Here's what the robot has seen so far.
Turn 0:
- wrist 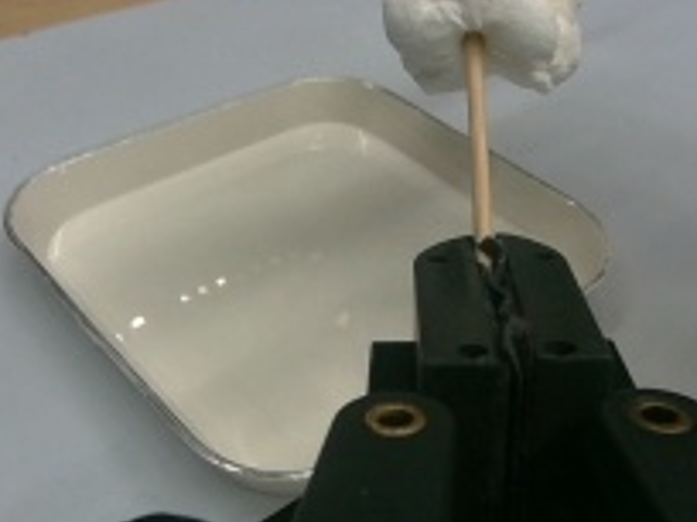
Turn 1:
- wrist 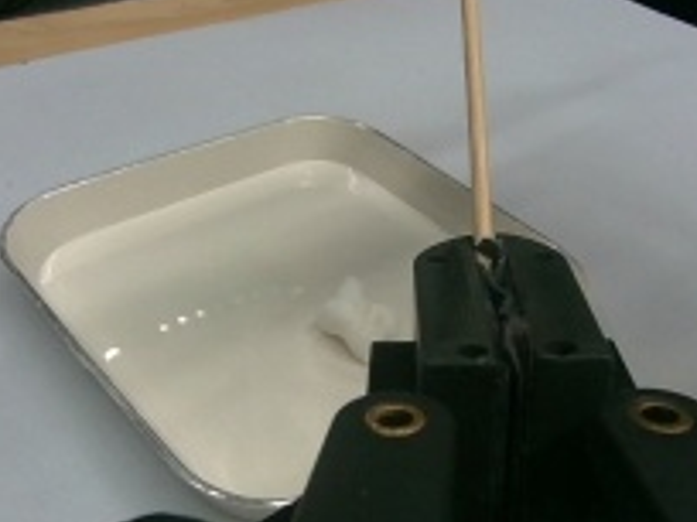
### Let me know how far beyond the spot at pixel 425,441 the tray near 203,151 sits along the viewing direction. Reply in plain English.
Depth-wise, the tray near 203,151 exceeds the spot at pixel 425,441 by 8.7 inches.

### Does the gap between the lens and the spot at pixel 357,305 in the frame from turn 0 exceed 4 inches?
Yes.

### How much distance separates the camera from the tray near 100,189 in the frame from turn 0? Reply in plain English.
The range from the camera to the tray near 100,189 in the frame from turn 0 is 10.4 inches.

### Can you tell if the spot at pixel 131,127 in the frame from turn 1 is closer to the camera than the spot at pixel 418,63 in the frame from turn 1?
Yes.

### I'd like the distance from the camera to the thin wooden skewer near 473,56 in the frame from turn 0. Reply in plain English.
The camera sees the thin wooden skewer near 473,56 in the frame from turn 0 at a depth of 6.2 inches.

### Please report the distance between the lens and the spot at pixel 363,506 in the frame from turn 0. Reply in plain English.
The camera sees the spot at pixel 363,506 in the frame from turn 0 at a depth of 2.4 inches.

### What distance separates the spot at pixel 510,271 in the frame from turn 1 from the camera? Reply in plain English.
The spot at pixel 510,271 in the frame from turn 1 sits 3.8 inches from the camera.

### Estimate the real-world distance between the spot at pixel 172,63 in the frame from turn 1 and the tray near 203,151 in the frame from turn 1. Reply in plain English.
A straight line from the spot at pixel 172,63 in the frame from turn 1 to the tray near 203,151 in the frame from turn 1 would be 4.6 inches long.

